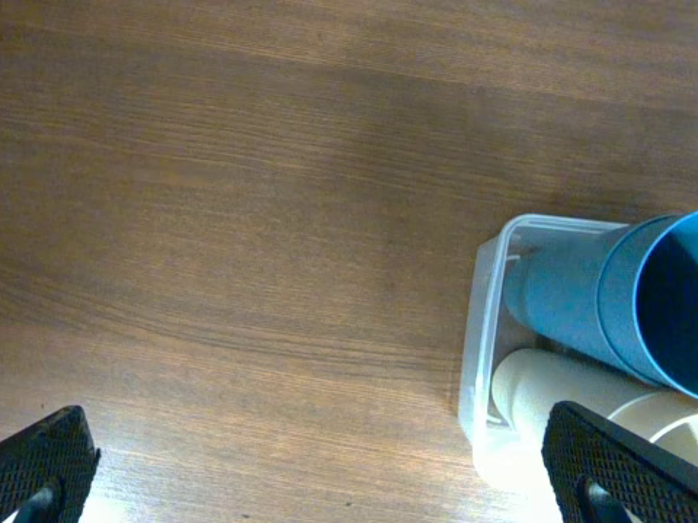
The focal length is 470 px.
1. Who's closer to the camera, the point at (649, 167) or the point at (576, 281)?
point at (576, 281)
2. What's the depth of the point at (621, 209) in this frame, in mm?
426
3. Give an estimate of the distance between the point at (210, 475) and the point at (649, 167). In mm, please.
473
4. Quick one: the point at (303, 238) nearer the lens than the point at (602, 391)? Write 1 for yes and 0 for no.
0
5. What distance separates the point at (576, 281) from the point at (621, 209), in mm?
227
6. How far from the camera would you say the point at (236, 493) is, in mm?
407
